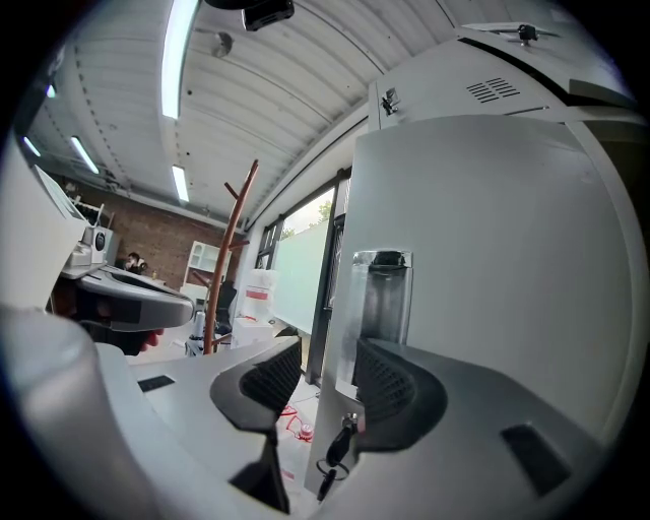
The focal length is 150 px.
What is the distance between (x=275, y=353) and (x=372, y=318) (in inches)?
2.65

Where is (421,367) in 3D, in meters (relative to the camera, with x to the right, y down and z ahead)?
(0.039, 0.044, 0.052)

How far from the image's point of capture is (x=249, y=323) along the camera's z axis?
1202mm

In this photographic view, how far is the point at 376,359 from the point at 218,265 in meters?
0.645

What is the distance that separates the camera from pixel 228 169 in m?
2.099

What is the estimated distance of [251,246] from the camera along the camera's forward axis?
3484mm

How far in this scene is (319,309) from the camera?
1349 millimetres

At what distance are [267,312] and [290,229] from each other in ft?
5.468

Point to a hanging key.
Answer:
(340,447)

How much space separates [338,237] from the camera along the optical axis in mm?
1470

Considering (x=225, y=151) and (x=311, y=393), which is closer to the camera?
(x=311, y=393)

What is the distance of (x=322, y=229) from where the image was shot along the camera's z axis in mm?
1832

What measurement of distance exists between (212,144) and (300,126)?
134.3 cm

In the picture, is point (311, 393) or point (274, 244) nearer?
point (311, 393)

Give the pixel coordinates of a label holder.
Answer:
(382, 296)

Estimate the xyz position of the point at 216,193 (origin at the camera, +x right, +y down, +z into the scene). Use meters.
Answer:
(-2.463, -1.507, 2.771)

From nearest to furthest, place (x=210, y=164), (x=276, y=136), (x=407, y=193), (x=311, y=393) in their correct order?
(x=407, y=193) → (x=311, y=393) → (x=276, y=136) → (x=210, y=164)

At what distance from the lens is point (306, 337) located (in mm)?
1630

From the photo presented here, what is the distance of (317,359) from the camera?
132.1 cm
